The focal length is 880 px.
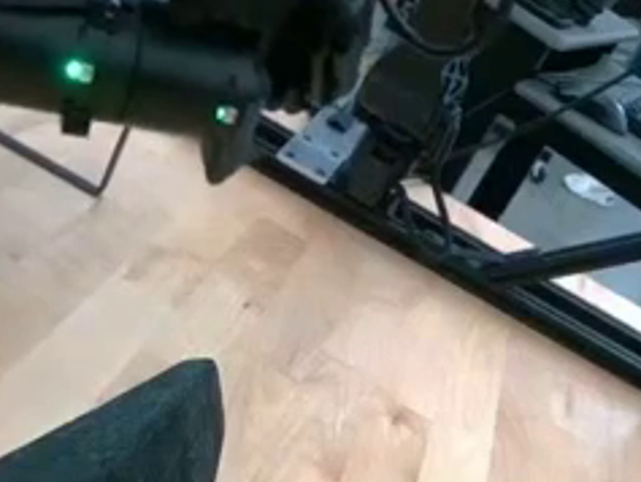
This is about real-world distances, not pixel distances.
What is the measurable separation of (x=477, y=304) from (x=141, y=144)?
316mm

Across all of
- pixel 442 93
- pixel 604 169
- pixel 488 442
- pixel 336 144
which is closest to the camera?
pixel 488 442

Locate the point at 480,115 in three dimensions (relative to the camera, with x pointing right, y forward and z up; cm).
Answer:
(23.2, 124.3, 18.1)

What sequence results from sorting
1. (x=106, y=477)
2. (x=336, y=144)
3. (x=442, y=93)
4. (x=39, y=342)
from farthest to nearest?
(x=336, y=144) > (x=442, y=93) > (x=39, y=342) > (x=106, y=477)

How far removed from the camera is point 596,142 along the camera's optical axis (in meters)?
1.196

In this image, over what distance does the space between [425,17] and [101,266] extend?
0.294m

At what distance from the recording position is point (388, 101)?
0.737 m

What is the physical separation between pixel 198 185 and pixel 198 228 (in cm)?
6.5

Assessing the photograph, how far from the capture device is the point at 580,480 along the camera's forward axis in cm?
62.3

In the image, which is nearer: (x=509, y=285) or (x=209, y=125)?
(x=209, y=125)

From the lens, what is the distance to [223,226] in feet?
2.286

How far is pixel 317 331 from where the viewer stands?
63.4cm

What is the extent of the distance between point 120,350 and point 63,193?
155 millimetres

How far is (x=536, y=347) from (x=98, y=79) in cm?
51.7

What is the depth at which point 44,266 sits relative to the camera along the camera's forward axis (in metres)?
0.570

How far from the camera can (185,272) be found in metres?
0.626

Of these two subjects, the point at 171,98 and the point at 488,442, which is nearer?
the point at 171,98

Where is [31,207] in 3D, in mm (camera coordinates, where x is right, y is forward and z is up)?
(-188, 612, 23)

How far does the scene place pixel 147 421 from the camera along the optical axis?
0.297ft

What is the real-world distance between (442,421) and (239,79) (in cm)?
33.6

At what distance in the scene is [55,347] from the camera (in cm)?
51.6

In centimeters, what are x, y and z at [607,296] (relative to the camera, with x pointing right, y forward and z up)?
(30.8, 90.9, -6.0)

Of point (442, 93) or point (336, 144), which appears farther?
point (336, 144)
